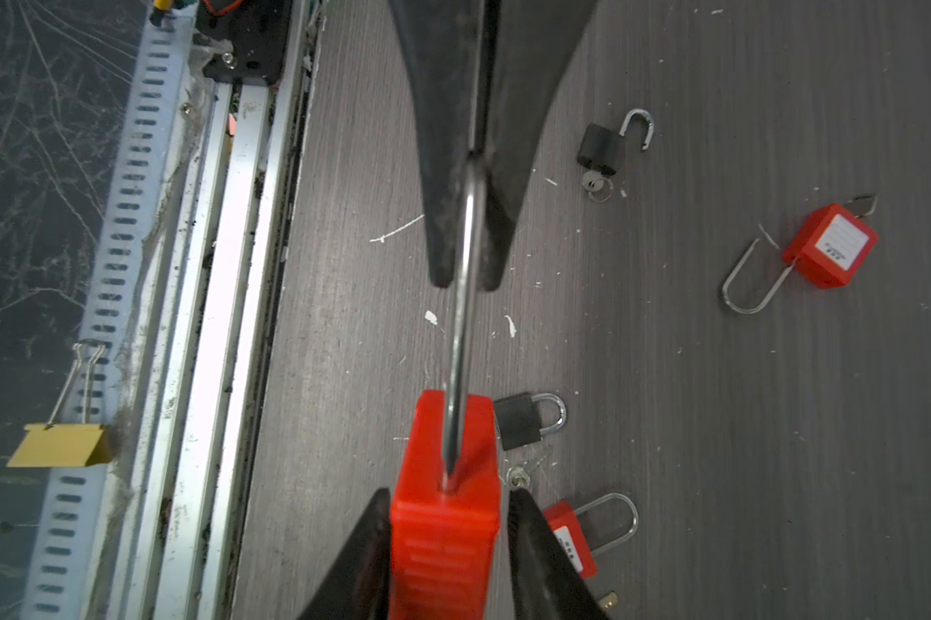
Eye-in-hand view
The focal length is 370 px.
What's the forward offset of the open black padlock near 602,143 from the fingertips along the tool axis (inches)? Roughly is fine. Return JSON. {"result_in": 9}
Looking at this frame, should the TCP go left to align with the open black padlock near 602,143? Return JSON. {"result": false}
